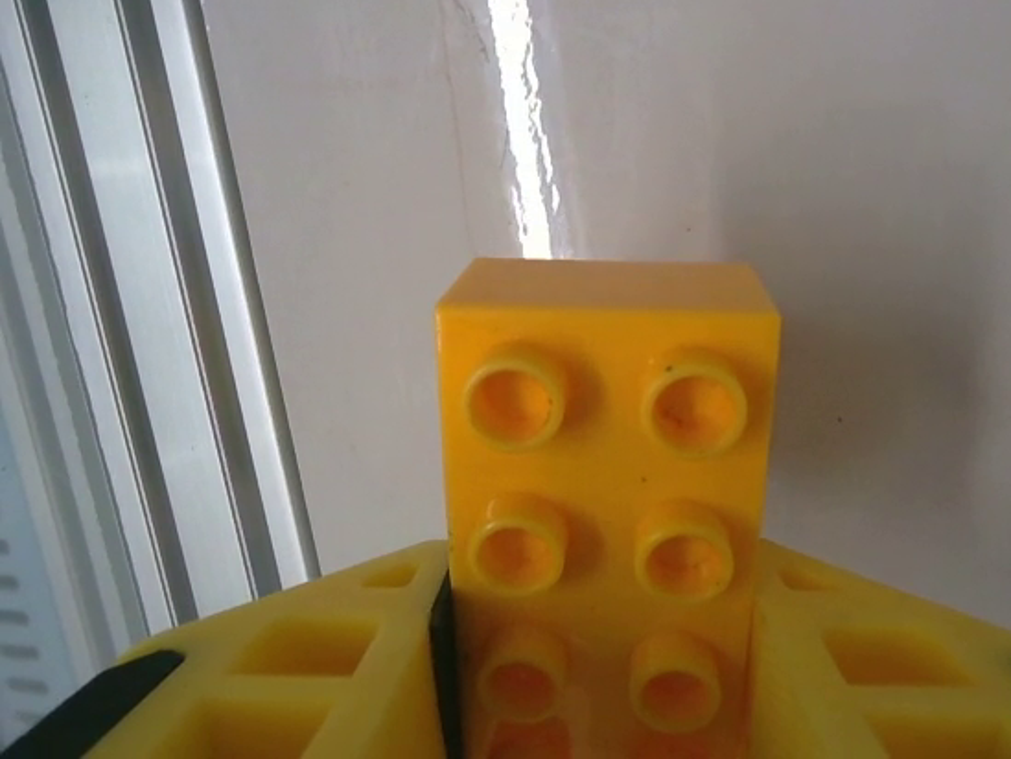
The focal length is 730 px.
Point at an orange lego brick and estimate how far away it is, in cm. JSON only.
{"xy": [608, 385], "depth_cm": 7.1}
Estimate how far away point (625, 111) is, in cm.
12.6
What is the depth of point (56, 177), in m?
0.174
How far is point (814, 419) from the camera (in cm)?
12.6
